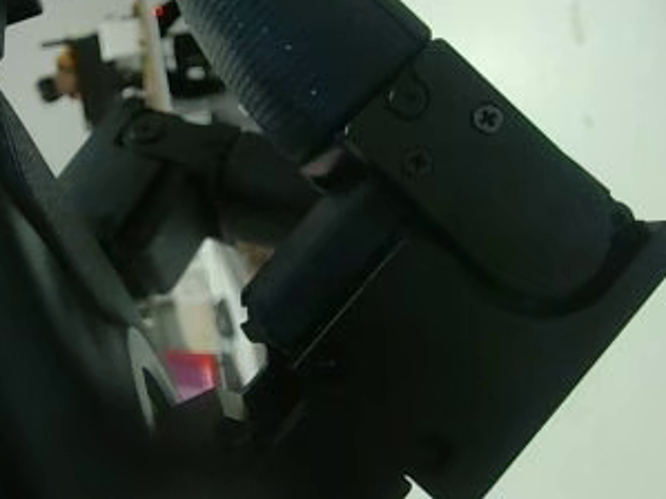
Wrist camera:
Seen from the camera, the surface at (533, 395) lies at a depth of 0.080 metres.
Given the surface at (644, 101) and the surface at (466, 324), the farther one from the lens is the surface at (644, 101).
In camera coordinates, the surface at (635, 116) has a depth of 0.237 metres.
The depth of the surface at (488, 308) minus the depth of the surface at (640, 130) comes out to -0.158 metres.
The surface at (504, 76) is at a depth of 0.291 metres.
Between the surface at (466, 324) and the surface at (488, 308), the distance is 0.003 metres.
